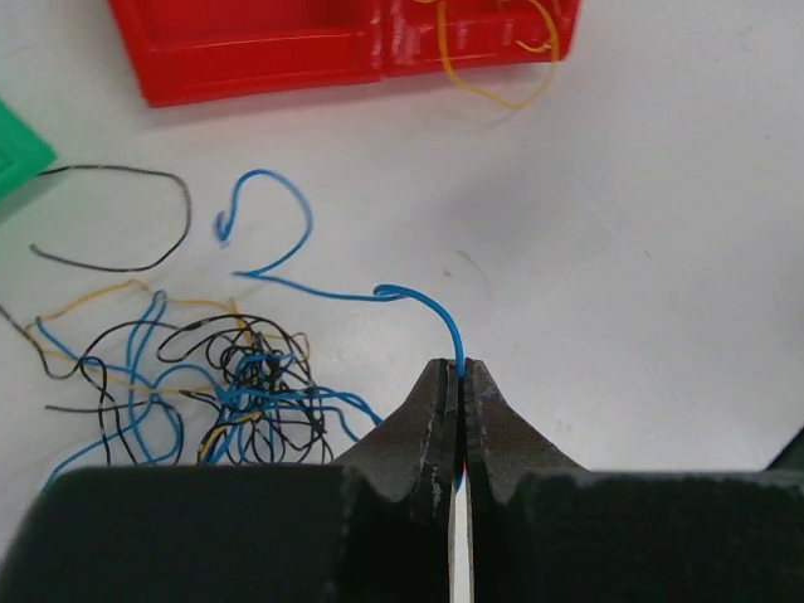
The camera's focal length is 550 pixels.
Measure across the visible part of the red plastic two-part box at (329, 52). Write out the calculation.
Physical size: about 23.4 cm
Edges: (128, 52), (568, 52)
Apparent size = 568 - 128 = 440 px
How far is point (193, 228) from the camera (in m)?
0.284
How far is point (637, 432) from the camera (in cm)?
34.6
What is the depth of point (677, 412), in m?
0.357
